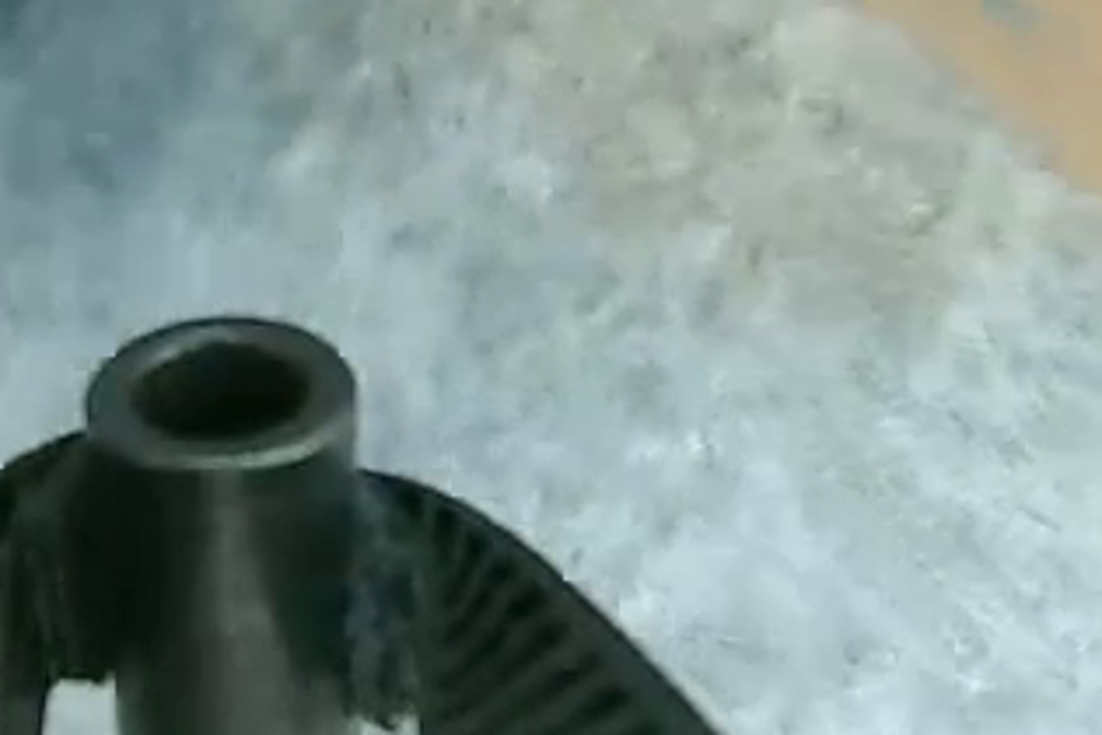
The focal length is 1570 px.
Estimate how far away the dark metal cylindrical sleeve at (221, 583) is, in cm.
11.0
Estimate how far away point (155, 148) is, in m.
0.174
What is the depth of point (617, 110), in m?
0.176
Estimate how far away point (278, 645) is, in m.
0.112
